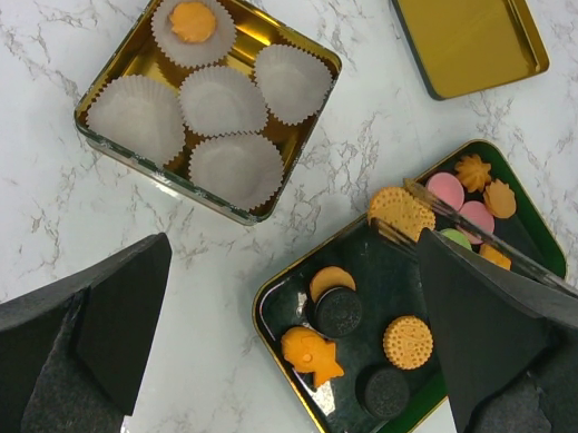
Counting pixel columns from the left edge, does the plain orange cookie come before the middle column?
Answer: Yes.
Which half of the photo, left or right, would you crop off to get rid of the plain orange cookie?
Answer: Left.
